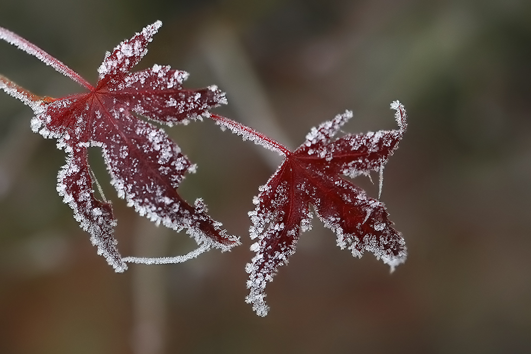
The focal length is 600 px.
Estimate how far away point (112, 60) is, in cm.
9.5
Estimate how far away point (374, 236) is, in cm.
9.8
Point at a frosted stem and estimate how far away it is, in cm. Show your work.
Location: (168, 258)
Edge pixels: (122, 259), (209, 249)
Size in the image = sqrt((209 - 122)^2 + (259 - 249)^2) = 88 px
Real size ≈ 1.5 cm
Depth = focal length * real size / size in the image = 600 * 1.5 / 88 = 10.2 cm
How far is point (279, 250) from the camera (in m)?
0.10
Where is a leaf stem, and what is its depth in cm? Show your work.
Location: (251, 134)
Edge pixels: (209, 114), (290, 153)
Size in the image = sqrt((290 - 209)^2 + (153 - 114)^2) = 90 px
Real size ≈ 1.5 cm
Depth = focal length * real size / size in the image = 600 * 1.5 / 90 = 10.0 cm
